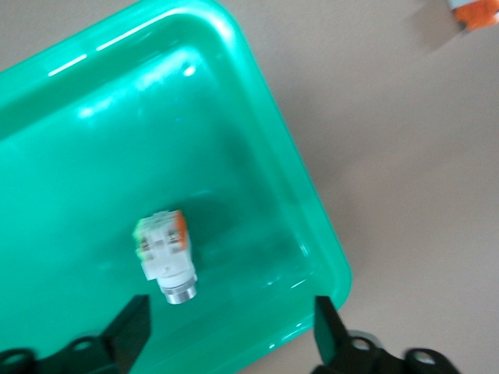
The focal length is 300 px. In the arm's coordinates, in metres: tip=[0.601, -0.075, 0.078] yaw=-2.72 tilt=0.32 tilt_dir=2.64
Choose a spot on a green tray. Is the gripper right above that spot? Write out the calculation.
Green tray: at (144, 116)
Going straight down, the gripper lands at: (218, 233)
Error right in the image ≈ -0.045 m
Error up in the image ≈ 0.093 m
Image right, in the arm's axes = (cos(yaw), sin(yaw)) = (cos(-2.72), sin(-2.72)) = (-0.912, -0.409)
Image up, in the arm's axes = (-sin(yaw), cos(yaw)) = (0.409, -0.912)
Move = error right × image right + error up × image up = -0.045 × (-0.912, -0.409) + 0.093 × (0.409, -0.912) = (0.079, -0.066) m
Goal = tip + move = (0.601, -0.075) + (0.079, -0.066) = (0.680, -0.141) m
Distance to move = √(0.079² + (-0.066)²) = 0.103 m
Lined up (within 0.02 m)? 0.103 ≥ 0.02, so no
